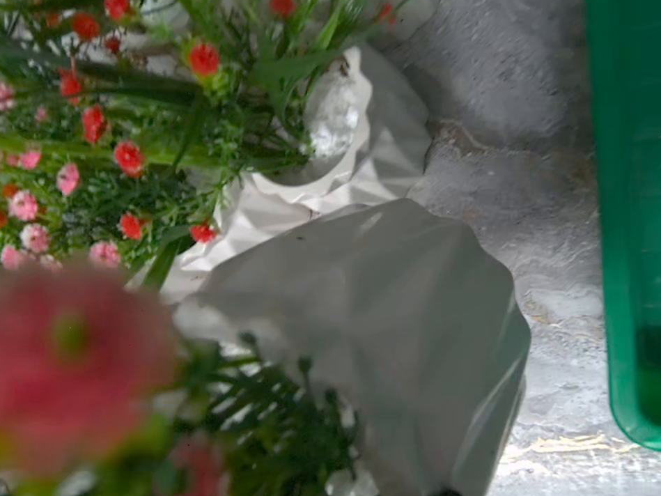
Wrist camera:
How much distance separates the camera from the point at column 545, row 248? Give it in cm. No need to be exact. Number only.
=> 25
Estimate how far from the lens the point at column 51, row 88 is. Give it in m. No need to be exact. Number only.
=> 0.20
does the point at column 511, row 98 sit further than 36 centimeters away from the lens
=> no
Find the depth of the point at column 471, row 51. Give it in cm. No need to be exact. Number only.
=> 27
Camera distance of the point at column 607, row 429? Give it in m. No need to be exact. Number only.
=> 0.23
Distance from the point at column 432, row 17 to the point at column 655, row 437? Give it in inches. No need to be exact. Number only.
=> 10
